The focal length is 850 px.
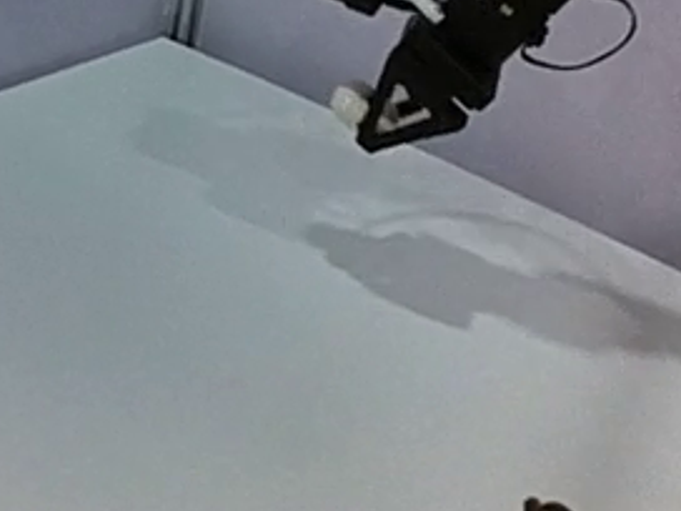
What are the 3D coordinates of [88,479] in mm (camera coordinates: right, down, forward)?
(-132, 126, 443)

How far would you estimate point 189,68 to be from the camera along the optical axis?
909 millimetres

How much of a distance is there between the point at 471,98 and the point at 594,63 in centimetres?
33.5

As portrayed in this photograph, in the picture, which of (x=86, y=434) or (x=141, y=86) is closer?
(x=86, y=434)

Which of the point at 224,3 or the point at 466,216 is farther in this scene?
the point at 224,3

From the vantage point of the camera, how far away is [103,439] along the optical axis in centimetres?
46.9

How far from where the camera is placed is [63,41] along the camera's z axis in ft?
2.751

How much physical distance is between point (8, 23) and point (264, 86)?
292 millimetres

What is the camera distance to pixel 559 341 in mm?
661

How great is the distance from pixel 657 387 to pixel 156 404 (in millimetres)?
385

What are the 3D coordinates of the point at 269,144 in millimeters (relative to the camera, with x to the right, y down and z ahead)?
(-69, -107, 815)

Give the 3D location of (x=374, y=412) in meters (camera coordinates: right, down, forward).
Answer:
(0.024, 0.101, 0.549)

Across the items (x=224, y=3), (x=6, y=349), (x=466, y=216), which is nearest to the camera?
(x=6, y=349)

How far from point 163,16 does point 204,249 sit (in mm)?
451

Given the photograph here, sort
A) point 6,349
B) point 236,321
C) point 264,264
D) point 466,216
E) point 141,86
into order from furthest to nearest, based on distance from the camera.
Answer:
1. point 141,86
2. point 466,216
3. point 264,264
4. point 236,321
5. point 6,349

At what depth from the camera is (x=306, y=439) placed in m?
0.513

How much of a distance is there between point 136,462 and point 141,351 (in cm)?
9.3

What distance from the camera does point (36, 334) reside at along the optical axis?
52.2cm

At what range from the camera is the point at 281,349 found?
0.575 metres

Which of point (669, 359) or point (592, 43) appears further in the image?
point (592, 43)

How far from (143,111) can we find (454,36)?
0.381m

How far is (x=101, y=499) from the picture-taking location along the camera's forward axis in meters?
0.434

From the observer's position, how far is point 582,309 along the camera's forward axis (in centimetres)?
70.4
